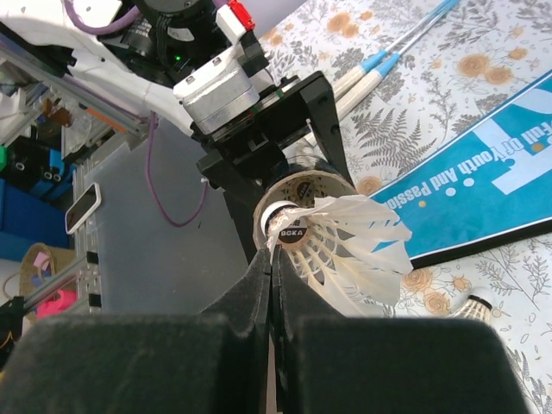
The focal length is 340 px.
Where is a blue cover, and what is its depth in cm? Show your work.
Pixel: (478, 196)
Edge pixels: (460, 135), (530, 235)
Apparent size = √((530 − 460)² + (235 − 135)²) = 122 px
True size ≈ 15.5 cm
Distance = focal length × true size / apparent size = 340 × 15.5 / 122 = 43.2 cm
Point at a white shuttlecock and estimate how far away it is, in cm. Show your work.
Pixel: (343, 243)
Edge pixels: (292, 202), (399, 288)
Apparent size = √((399 − 292)² + (288 − 202)²) = 137 px
True size ≈ 7.0 cm
Distance = focal length × true size / apparent size = 340 × 7.0 / 137 = 17.4 cm
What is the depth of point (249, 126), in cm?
26.7
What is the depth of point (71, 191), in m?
2.38
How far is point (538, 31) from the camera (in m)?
0.47
